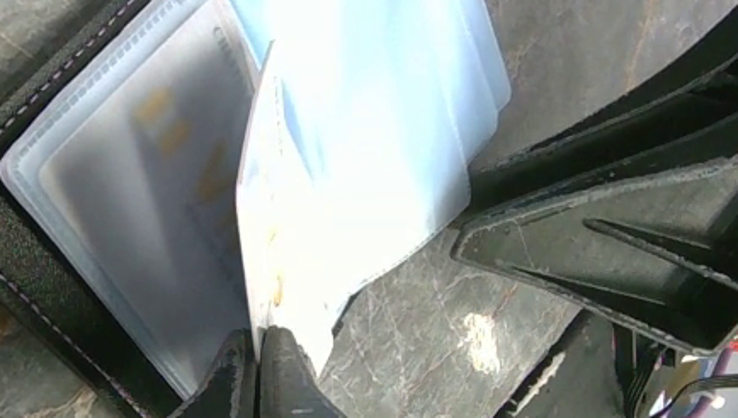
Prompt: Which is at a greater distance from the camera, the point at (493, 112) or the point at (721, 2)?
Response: the point at (721, 2)

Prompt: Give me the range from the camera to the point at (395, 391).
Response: 22.5 cm

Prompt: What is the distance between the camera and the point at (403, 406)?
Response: 22.9 cm

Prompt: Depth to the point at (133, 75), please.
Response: 13.8 cm

